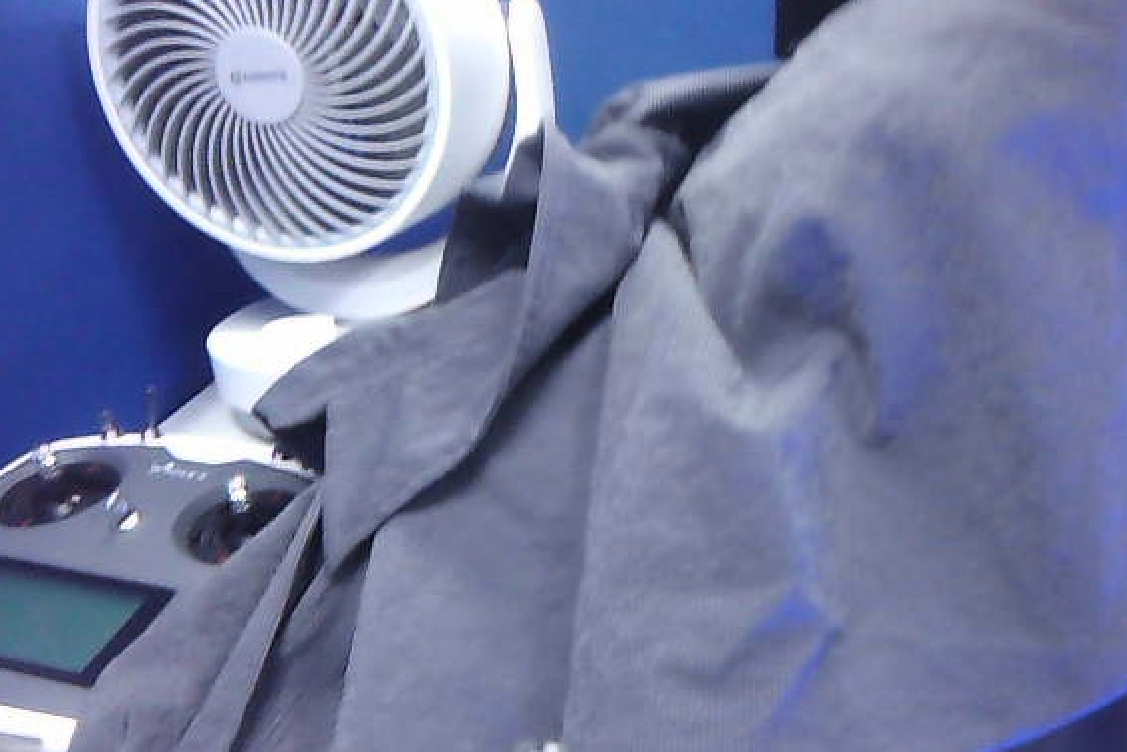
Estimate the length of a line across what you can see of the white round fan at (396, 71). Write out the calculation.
Physical span ≈ 23.1 cm
Opposite edges: (144, 176), (539, 12)
Span in the image = sqrt((539 - 144)^2 + (176 - 12)^2) = 428 px
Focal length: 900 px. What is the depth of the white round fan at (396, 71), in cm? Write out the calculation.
Distance from the camera = focal length * physical span / span in the image = 900 * 23.1 / 428 = 48.6 cm
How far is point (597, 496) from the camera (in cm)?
24.6
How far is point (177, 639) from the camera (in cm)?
26.3
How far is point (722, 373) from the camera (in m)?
0.252
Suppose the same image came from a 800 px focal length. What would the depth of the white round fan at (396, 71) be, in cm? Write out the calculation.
Distance from the camera = focal length * physical span / span in the image = 800 * 23.1 / 428 = 43.2 cm
